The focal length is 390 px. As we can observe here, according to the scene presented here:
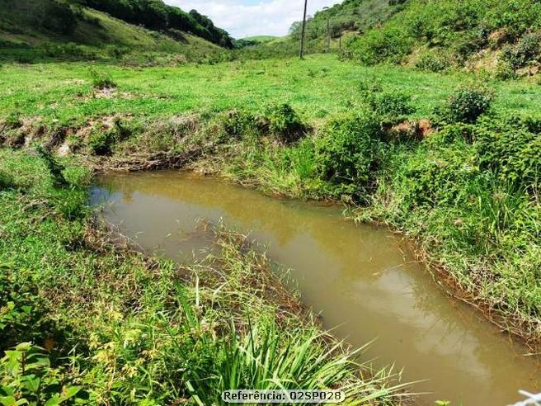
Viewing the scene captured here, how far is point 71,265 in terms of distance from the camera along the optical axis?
5.98 meters

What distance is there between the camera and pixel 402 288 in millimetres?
6343

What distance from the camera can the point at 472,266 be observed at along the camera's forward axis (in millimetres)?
6017

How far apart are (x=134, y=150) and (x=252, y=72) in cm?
1523

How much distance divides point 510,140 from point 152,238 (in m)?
6.95

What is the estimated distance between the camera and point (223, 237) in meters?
7.67

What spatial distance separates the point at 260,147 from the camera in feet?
37.0

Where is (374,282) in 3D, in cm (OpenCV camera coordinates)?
(177, 135, 652)

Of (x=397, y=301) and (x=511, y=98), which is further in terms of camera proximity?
(x=511, y=98)

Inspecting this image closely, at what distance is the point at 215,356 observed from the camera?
11.7 feet

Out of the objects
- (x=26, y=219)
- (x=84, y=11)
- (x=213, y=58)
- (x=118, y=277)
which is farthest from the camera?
(x=84, y=11)

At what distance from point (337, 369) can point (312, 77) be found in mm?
20369

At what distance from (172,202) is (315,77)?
50.2 ft

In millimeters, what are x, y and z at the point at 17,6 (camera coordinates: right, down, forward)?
(-33498, -26101, 52909)

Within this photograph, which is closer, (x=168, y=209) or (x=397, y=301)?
(x=397, y=301)

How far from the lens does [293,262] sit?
7138 mm

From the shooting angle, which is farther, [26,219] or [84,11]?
[84,11]

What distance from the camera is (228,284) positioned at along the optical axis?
18.9 feet

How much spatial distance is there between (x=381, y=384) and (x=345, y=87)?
15.7 meters

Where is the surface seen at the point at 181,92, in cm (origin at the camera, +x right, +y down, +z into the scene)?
(-387, -477, 1703)

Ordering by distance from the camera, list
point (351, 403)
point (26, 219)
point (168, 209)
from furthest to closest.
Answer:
point (168, 209), point (26, 219), point (351, 403)

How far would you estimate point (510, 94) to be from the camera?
1418 centimetres

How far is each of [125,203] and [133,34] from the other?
6397cm
